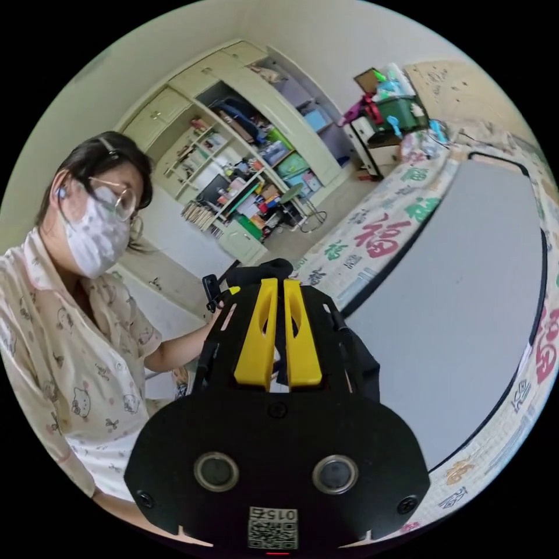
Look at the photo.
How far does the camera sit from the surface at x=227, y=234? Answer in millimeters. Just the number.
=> 3096
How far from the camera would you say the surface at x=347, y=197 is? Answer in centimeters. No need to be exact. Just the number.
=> 263
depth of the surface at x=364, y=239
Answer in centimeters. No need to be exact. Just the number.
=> 85
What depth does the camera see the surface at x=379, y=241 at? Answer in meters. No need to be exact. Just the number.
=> 0.76
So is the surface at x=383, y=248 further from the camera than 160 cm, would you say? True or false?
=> False
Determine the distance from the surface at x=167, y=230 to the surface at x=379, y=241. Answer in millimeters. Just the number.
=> 4027
